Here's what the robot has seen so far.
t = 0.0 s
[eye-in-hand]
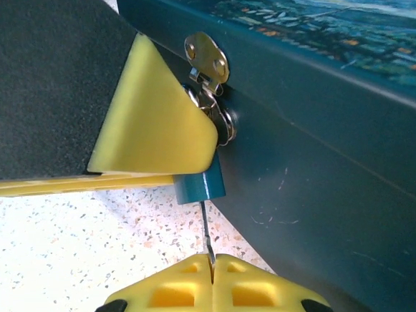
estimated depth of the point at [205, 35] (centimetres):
7
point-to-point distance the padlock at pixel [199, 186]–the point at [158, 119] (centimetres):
3
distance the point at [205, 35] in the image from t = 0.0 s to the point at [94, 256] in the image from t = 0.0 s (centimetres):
16
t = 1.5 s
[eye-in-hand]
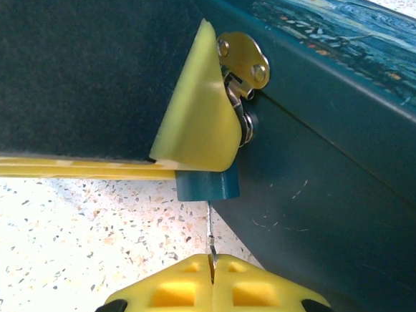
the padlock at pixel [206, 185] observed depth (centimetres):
8
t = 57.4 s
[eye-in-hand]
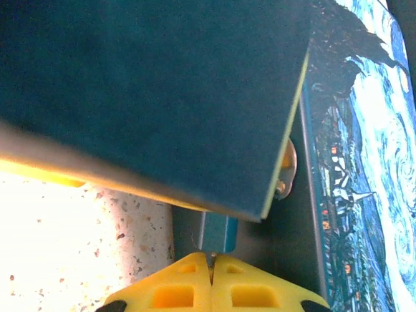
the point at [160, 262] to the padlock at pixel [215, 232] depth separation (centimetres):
5
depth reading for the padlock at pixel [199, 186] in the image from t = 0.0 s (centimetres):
9
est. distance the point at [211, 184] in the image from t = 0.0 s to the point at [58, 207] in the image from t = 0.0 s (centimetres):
18
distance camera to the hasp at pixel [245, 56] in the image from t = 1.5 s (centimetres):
8
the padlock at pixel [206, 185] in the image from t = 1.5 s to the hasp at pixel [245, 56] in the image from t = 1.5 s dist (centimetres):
4
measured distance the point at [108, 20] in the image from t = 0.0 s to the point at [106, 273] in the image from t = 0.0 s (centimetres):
15
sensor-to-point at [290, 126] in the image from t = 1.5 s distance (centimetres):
8
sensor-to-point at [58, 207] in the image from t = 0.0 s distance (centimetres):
21
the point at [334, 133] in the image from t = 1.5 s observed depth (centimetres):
7
